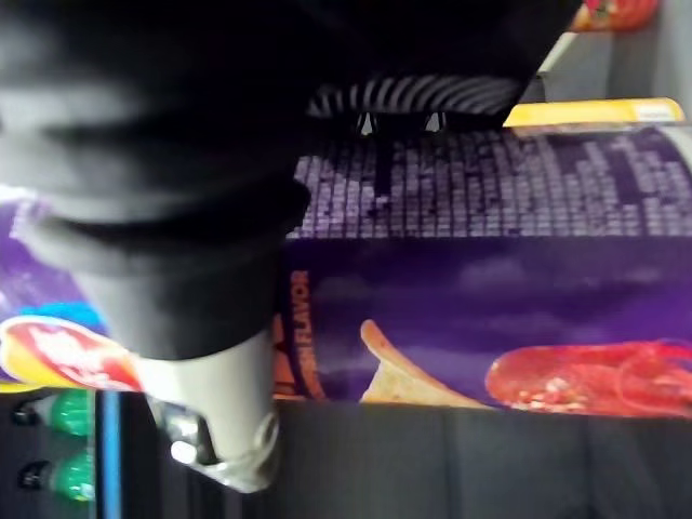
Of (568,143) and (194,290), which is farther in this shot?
(568,143)

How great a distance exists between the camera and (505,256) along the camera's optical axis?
66 mm

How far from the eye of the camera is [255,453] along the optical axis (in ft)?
0.26

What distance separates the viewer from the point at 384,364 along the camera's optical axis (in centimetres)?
7.7

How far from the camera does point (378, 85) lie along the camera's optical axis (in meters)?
0.07

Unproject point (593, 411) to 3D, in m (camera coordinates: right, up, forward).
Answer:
(0.061, -0.033, 0.077)

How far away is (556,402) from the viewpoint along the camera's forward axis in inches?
3.00

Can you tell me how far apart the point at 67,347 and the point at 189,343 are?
54 mm

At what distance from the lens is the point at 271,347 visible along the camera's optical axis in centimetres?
7.5

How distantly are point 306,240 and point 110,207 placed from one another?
0.117ft

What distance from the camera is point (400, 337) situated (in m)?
0.07

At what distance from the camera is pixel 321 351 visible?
0.256 feet

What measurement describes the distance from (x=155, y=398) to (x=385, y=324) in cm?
5.2

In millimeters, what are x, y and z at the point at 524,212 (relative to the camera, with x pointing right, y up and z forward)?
(38, 12, 67)

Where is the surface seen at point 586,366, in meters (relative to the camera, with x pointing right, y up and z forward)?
(0.054, -0.020, 0.071)

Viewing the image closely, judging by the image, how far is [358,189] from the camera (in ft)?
0.24

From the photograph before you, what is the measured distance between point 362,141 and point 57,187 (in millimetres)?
61

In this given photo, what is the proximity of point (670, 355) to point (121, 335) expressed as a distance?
0.358ft
